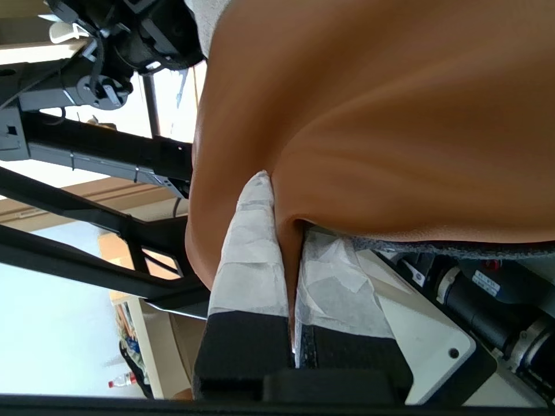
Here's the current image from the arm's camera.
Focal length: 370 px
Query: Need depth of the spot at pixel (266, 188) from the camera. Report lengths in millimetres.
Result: Roughly 136 mm from the viewpoint.
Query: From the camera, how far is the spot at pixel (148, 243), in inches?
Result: Roughly 11.6 in.
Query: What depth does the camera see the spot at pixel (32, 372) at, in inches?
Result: Roughly 54.9 in.
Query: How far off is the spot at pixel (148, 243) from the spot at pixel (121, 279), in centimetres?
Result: I get 8.2 cm.
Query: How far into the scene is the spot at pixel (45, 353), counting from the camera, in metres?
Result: Its depth is about 1.394 m.
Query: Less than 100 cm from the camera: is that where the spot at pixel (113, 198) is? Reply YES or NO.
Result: NO
